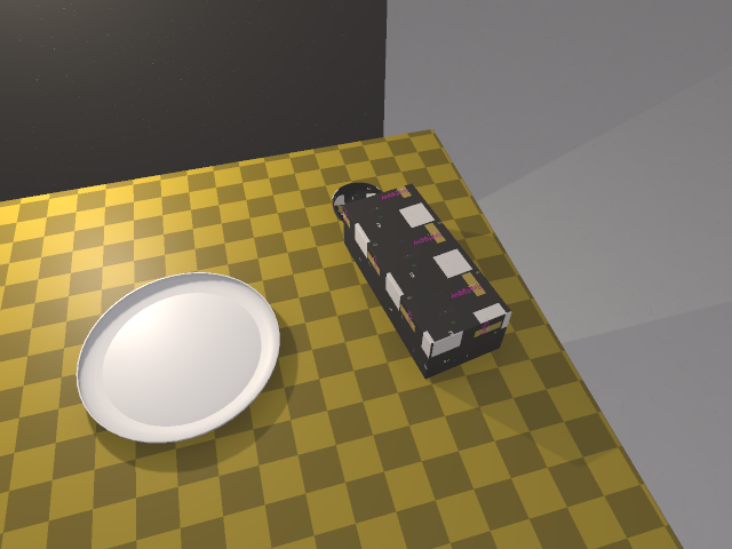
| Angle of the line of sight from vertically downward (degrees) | 40° |
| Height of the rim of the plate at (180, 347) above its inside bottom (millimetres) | 14 millimeters |
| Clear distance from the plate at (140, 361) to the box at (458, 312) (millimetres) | 142 millimeters |
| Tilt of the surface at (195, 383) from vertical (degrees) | 90° |
